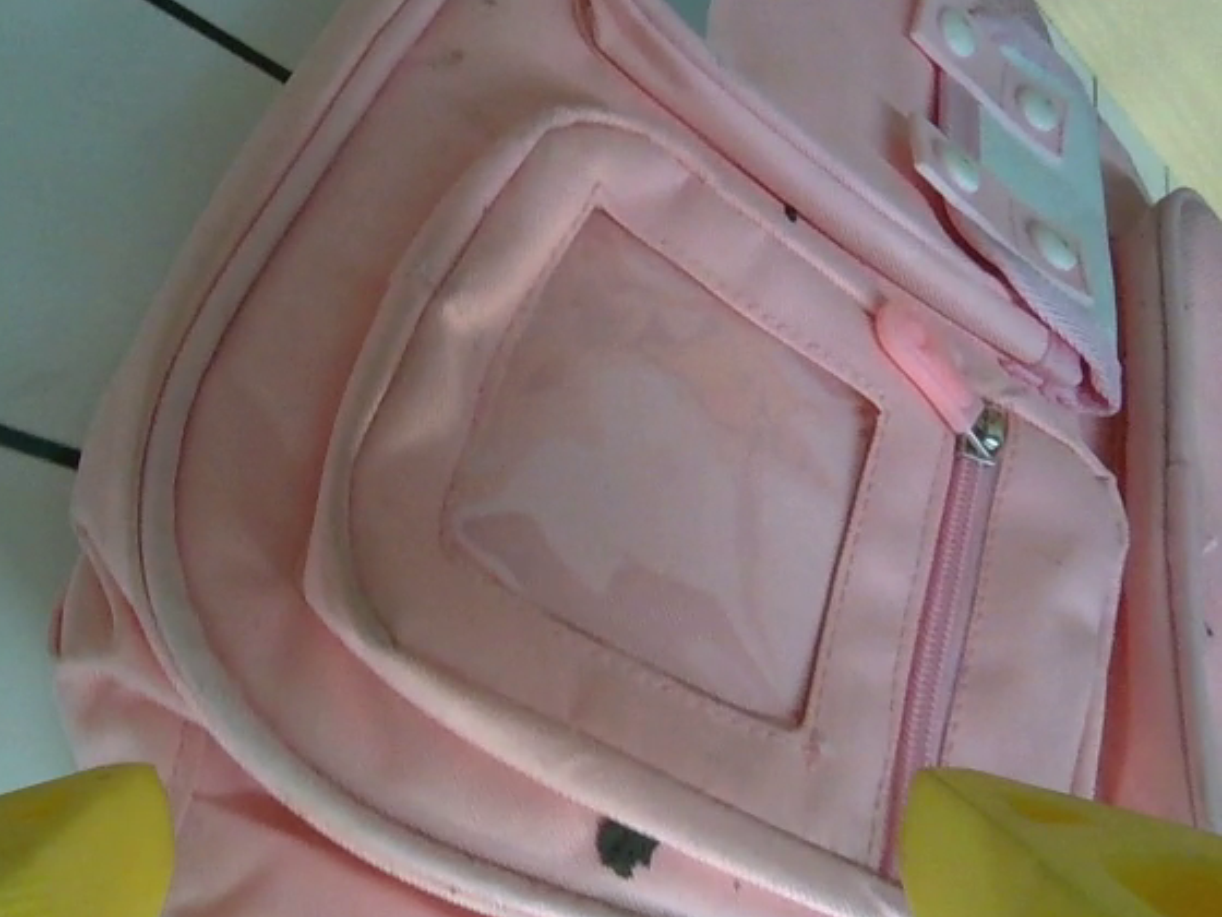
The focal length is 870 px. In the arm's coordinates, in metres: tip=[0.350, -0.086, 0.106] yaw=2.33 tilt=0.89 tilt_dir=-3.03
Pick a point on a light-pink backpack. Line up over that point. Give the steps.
Light-pink backpack: pixel (627, 453)
Where the gripper would land: (373, 779)
Gap right in the image ≈ 0.041 m
Gap up in the image ≈ 0.052 m
Image right, in the arm's axes = (cos(yaw), sin(yaw)) = (cos(2.33), sin(2.33)) = (-0.688, 0.725)
Image up, in the arm's axes = (-sin(yaw), cos(yaw)) = (-0.725, -0.688)
Move = gap right × image right + gap up × image up = 0.041 × (-0.688, 0.725) + 0.052 × (-0.725, -0.688) = (-0.066, -0.006) m
New position = tip + move = (0.350, -0.086) + (-0.066, -0.006) = (0.284, -0.092) m
Length of the move = √((-0.066)² + (-0.006)²) = 0.066 m
Lined up before the move (within 0.02 m)? 0.066 ≥ 0.02, so no
